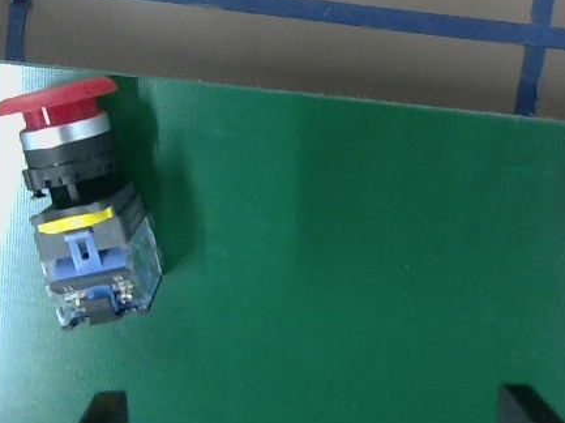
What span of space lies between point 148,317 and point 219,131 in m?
0.075

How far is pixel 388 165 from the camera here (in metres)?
0.222

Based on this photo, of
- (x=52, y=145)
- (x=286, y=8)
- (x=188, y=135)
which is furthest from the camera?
(x=286, y=8)

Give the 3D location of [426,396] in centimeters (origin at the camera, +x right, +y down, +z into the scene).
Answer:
(5.4, 7.0, 23.5)

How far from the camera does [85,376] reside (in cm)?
23.1

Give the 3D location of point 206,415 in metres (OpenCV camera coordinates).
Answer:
(-0.029, 0.078, 0.234)

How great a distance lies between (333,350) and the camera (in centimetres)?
23.2

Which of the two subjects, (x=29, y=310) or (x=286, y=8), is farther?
(x=286, y=8)

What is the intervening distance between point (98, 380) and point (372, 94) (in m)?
0.173

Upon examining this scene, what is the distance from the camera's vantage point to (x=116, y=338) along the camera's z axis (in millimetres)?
230

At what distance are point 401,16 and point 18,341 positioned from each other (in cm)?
21.5

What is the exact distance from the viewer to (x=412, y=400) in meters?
0.235

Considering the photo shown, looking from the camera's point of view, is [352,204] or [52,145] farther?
[352,204]

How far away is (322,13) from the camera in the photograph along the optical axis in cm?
27.8

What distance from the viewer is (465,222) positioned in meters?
0.226

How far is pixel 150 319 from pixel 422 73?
0.166 metres

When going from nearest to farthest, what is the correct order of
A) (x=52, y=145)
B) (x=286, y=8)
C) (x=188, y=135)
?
(x=52, y=145) → (x=188, y=135) → (x=286, y=8)

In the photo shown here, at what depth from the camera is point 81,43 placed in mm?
278

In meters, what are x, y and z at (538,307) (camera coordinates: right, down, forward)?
(0.096, 0.036, 0.231)

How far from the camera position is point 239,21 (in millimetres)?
278

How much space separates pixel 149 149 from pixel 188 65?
0.250 feet

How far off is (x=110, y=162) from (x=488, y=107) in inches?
7.08

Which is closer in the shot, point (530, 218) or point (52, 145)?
point (52, 145)
